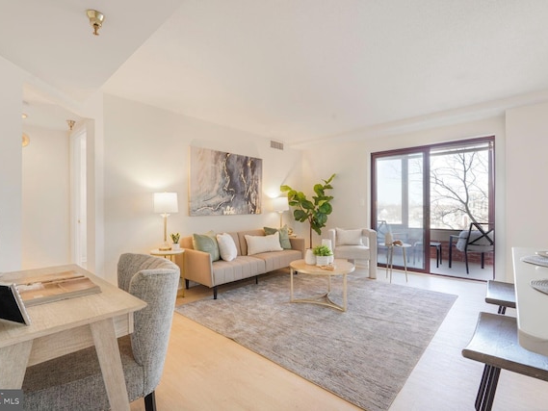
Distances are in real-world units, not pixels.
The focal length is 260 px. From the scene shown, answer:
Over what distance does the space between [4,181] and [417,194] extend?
5489mm

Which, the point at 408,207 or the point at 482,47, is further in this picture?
the point at 408,207

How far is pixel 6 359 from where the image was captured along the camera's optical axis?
82 centimetres

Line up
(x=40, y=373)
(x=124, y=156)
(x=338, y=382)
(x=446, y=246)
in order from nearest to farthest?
(x=40, y=373) → (x=338, y=382) → (x=124, y=156) → (x=446, y=246)

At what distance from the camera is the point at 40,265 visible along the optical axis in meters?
4.03

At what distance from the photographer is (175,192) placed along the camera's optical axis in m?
3.91

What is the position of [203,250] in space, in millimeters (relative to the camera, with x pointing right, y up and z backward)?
(-968, -620, -3562)

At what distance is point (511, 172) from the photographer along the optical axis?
3.81 m

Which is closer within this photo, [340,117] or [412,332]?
[412,332]

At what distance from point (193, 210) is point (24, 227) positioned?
2.58m

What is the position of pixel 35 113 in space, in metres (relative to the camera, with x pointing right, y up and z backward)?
(-3.17, 1.22, -3.37)

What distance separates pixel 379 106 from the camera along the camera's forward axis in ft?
12.5

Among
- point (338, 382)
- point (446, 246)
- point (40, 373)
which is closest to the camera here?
point (40, 373)

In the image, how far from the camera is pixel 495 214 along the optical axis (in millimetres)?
4167

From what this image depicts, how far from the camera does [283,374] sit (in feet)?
6.30

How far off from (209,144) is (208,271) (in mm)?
2133

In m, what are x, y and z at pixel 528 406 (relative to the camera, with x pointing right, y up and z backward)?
(1.54, -1.22, -1.65)

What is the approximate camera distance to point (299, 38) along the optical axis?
2.20m

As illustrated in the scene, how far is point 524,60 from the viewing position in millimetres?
2642

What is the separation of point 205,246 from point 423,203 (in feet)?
12.7

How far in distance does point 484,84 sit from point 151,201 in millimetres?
4423

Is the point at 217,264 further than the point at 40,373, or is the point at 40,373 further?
the point at 217,264

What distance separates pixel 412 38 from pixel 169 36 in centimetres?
202
